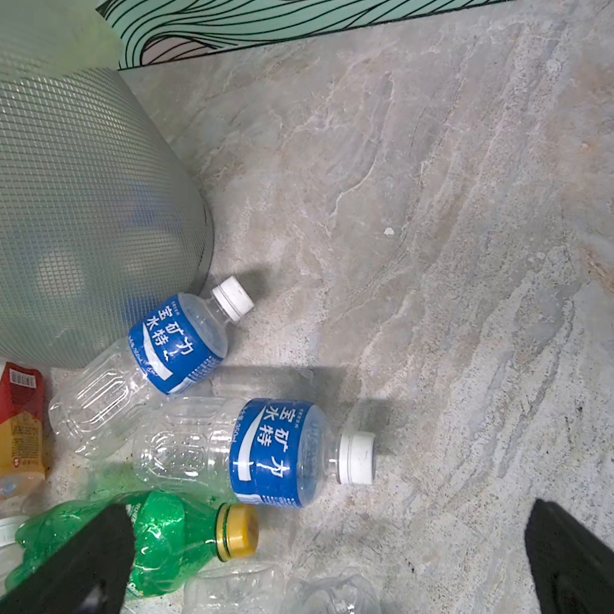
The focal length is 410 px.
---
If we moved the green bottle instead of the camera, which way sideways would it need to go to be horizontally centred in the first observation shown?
right
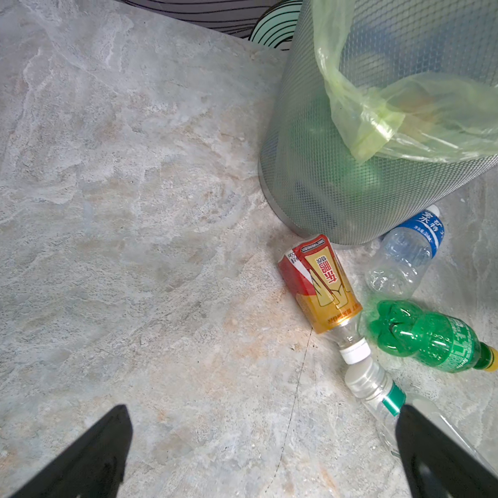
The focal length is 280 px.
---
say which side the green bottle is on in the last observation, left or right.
right
